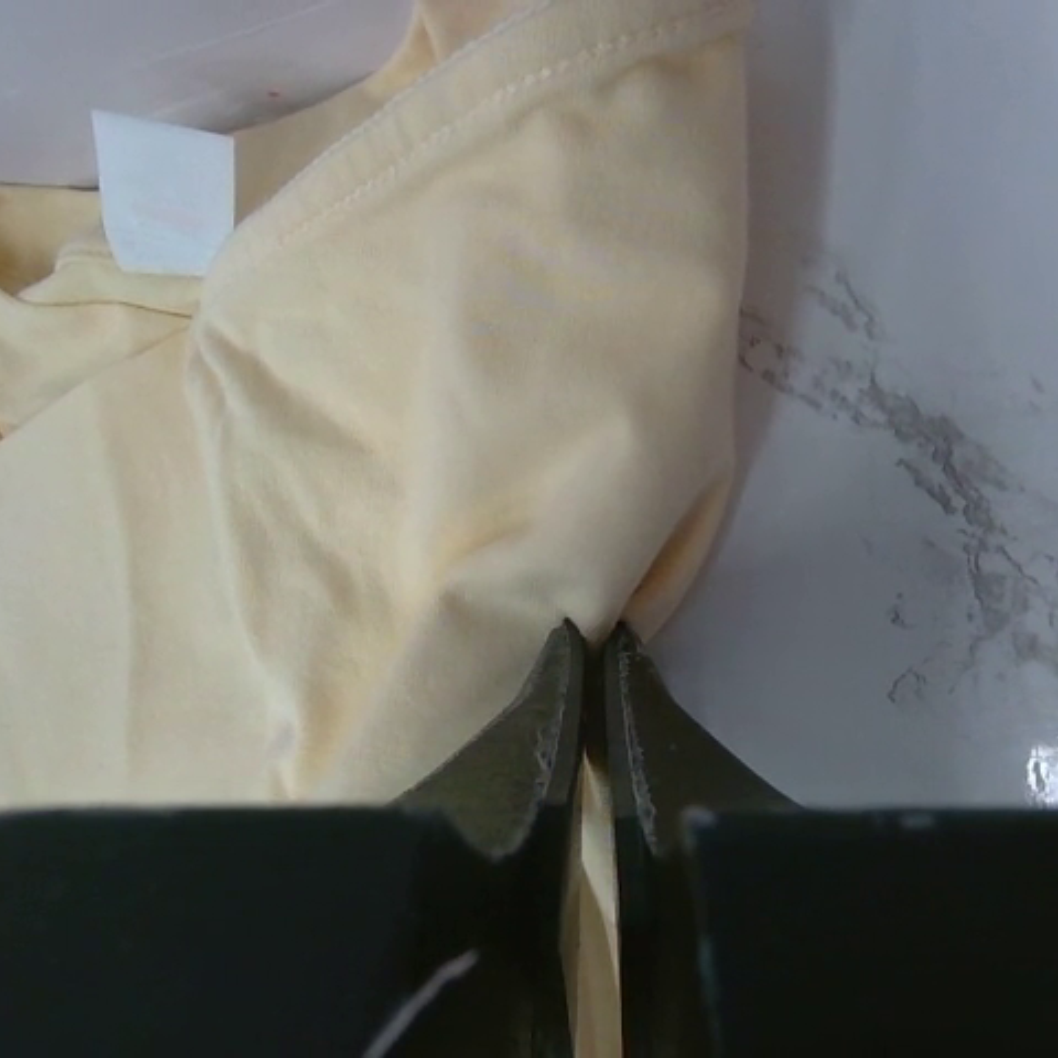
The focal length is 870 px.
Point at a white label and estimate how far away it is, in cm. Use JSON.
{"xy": [164, 175], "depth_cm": 15.3}
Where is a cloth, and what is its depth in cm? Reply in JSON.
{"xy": [256, 523], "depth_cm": 16.3}
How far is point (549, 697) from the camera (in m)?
0.11
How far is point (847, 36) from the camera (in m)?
0.14
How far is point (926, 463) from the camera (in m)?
0.14
